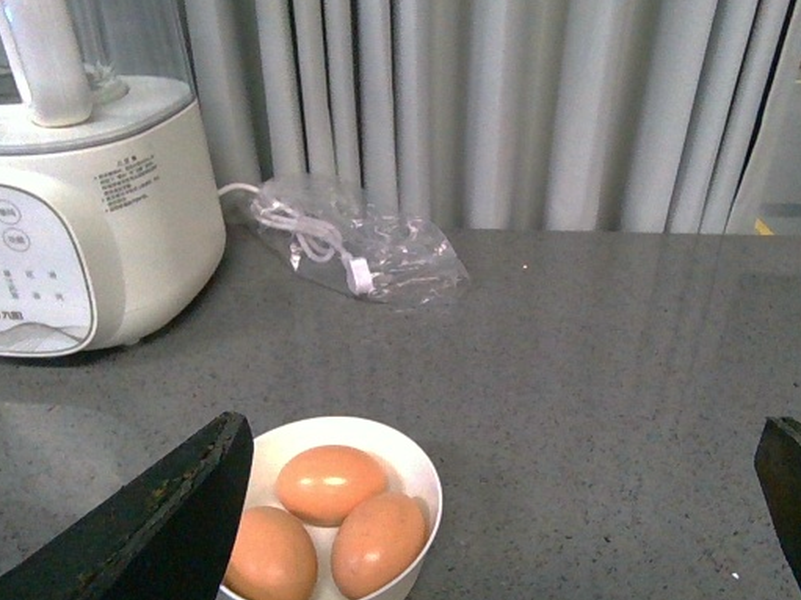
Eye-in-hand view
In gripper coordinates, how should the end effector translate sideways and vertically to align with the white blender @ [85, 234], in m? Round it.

left by 0.24, down by 0.10

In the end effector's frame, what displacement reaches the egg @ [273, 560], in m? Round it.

left by 0.09, down by 0.18, forward by 0.11

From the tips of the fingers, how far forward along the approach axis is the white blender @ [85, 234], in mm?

293

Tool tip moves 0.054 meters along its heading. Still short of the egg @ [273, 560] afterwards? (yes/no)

yes

